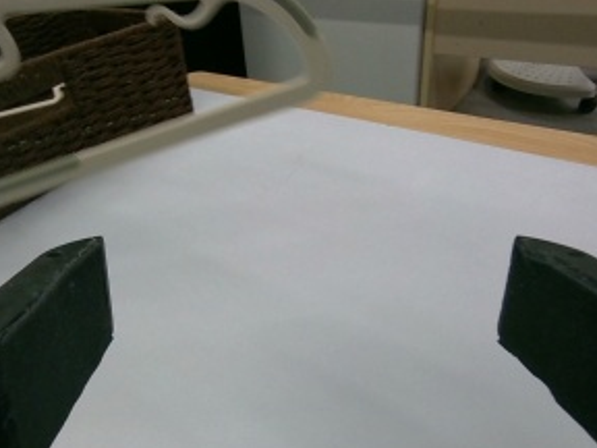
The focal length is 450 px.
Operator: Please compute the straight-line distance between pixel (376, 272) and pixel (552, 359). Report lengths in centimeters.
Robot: approx. 22.6 cm
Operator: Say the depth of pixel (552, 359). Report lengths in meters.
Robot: approx. 0.086 m
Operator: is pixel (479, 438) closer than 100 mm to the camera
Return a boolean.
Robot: false
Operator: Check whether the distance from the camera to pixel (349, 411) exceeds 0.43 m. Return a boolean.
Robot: false
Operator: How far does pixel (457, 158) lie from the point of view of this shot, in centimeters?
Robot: approx. 41.5 cm
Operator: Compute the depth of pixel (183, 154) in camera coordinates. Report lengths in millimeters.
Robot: approx. 473 mm
